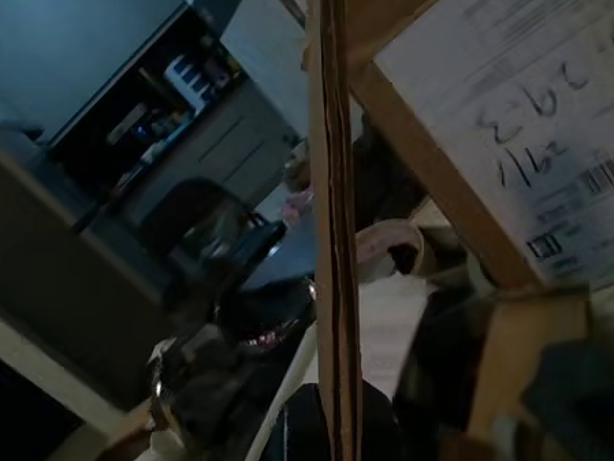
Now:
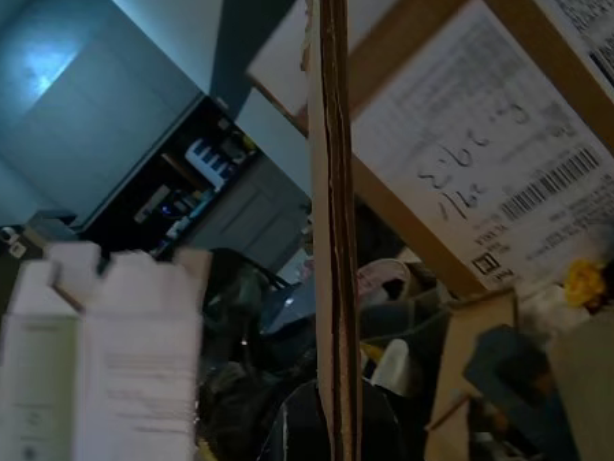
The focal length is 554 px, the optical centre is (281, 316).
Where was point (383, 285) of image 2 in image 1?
[389, 249]
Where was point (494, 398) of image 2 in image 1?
[567, 445]
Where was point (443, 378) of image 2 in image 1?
[482, 393]
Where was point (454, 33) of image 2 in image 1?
out of view
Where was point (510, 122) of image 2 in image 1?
out of view
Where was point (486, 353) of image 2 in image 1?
[553, 377]
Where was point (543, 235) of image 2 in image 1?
out of view
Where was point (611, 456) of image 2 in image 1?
out of view
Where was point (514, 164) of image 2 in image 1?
out of view
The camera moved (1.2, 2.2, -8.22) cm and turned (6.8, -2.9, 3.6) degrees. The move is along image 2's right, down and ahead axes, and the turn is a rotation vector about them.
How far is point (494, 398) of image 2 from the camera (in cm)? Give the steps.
Same point in image 1: (567, 445)
Lens distortion: small
Corrected for the turn = (567, 445) rotated by (-6.8, 2.9, -3.6) degrees = (624, 501)
Parallax in x = 624 − 494 = 130 px
Pixels from centre = 624 − 281 = 343 px
Depth = (focal length × move right − pixels from centre × move ahead) / parallax = (554 × 1.2 − 343 × (-8.22)) / 130 = (664.8 − (-2819.46)) / 130 = 3484.26 / 130 = 26.8 cm
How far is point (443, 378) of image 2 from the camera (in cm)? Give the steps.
Same point in image 1: (482, 393)
Lens distortion: small
Corrected for the turn = (482, 393) rotated by (-6.8, 2.9, -3.6) degrees = (526, 449)
Parallax in x = 526 − 443 = 83 px
Pixels from centre = 526 − 281 = 245 px
Depth = (focal length × move right − pixels from centre × move ahead) / parallax = (554 × 1.2 − 245 × (-8.22)) / 83 = (664.8 − (-2013.9)) / 83 = 2678.7 / 83 = 32.3 cm
